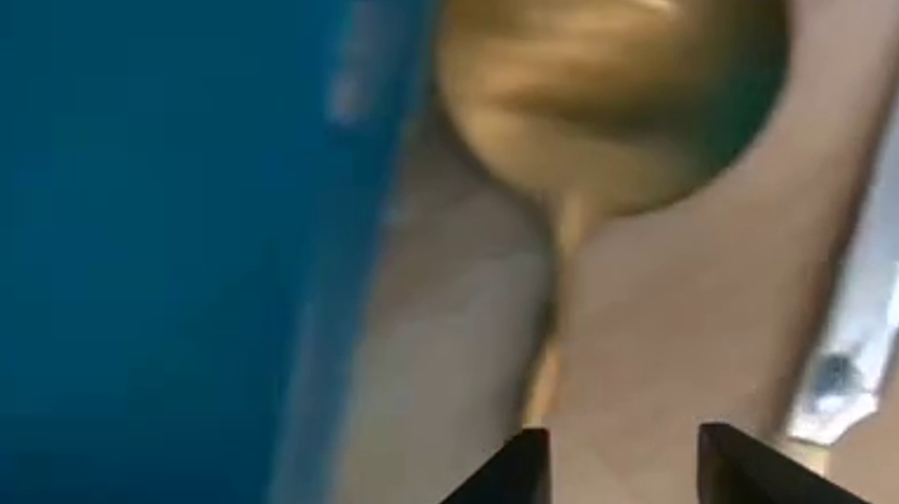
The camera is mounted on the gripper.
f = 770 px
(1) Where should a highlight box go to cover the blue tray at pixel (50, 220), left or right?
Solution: left
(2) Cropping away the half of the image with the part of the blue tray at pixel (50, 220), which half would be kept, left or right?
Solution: right
